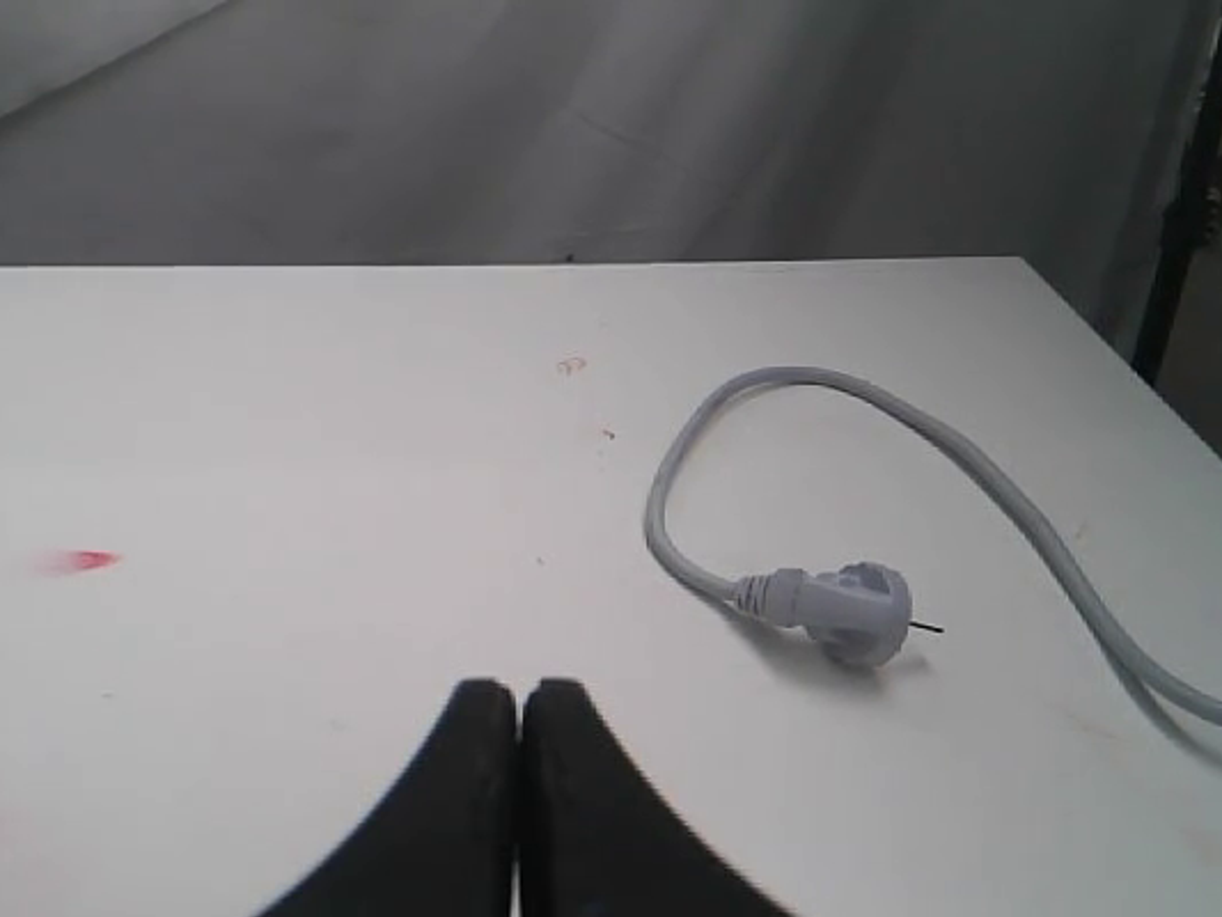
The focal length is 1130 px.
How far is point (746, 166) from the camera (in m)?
0.938
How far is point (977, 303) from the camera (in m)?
0.627
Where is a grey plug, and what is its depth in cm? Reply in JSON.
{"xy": [854, 608], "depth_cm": 35.7}
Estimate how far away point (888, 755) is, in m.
0.356
